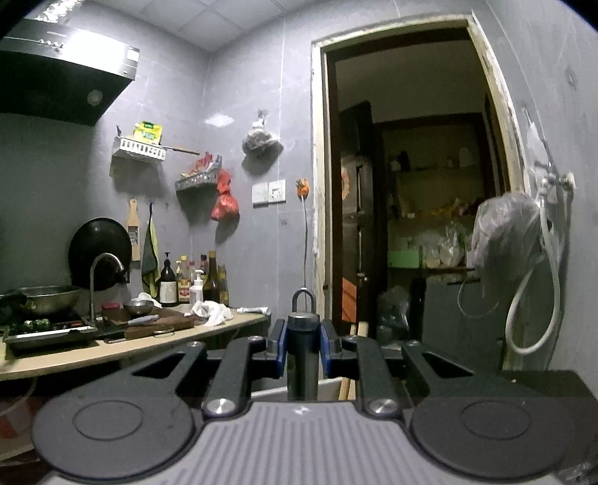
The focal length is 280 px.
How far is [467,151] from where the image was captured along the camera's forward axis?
1.763 metres

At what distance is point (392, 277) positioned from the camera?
6.932 feet

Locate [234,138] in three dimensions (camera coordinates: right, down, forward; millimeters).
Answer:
(-336, -601, 1255)

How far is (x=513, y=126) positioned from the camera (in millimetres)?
654

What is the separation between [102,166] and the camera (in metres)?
0.964

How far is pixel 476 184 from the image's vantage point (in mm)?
1765

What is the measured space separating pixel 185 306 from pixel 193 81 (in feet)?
4.266

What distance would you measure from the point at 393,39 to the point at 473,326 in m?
1.335

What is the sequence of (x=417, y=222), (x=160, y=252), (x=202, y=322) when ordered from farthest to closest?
(x=417, y=222)
(x=160, y=252)
(x=202, y=322)

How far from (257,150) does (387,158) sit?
4.602 ft

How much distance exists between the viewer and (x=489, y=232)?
0.575m

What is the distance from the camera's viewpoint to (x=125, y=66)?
0.619m

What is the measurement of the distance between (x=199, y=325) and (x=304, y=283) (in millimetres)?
427

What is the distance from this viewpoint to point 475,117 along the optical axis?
164.5 centimetres

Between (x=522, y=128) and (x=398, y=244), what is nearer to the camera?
(x=522, y=128)

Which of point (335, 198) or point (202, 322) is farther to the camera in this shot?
point (335, 198)

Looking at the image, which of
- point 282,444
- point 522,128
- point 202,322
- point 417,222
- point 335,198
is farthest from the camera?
point 417,222

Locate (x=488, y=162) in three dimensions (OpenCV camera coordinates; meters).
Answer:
(1.375, -0.727, 1.632)

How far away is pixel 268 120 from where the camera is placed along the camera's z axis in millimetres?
1153

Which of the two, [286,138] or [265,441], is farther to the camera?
[286,138]

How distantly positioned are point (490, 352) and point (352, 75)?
5.965ft

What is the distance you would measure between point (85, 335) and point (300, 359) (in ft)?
2.600

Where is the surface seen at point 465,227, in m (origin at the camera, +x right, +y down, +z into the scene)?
(1.228, -0.247, 1.839)
